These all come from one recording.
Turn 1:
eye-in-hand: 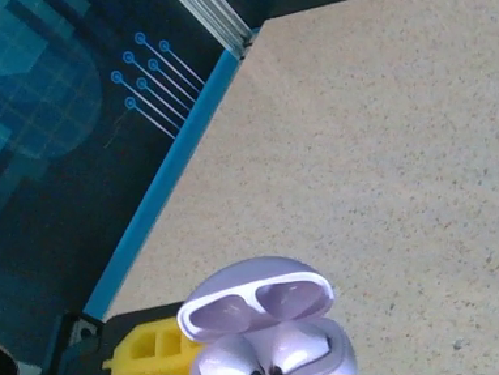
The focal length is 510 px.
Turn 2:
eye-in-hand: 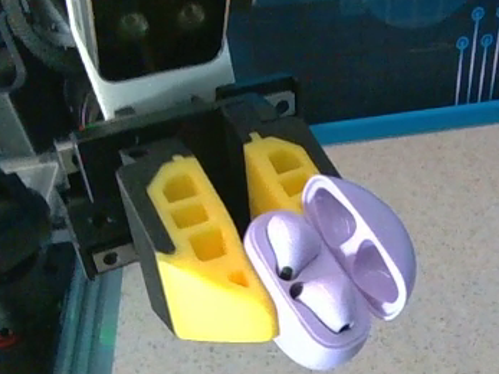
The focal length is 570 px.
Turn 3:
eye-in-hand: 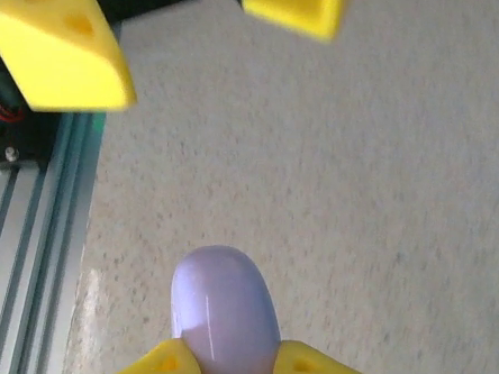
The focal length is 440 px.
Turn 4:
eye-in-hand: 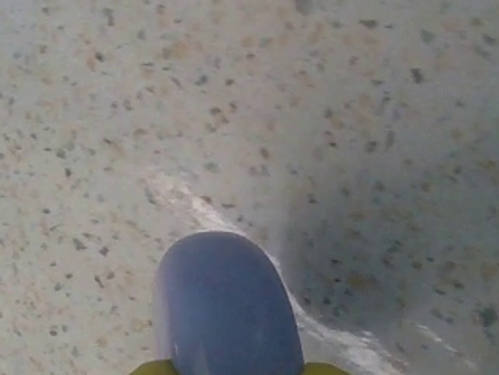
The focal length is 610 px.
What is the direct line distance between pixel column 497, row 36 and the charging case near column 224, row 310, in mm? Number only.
68

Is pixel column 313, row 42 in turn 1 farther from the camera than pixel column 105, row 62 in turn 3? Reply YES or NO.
YES

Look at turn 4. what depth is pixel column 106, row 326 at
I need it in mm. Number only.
177

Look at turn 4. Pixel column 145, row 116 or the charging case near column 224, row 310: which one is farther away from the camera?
pixel column 145, row 116

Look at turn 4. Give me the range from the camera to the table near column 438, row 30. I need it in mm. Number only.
112

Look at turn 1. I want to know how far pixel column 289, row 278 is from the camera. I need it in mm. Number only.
147

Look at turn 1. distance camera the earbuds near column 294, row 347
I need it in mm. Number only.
141

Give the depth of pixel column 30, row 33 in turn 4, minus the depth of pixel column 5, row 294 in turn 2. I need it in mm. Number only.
-335

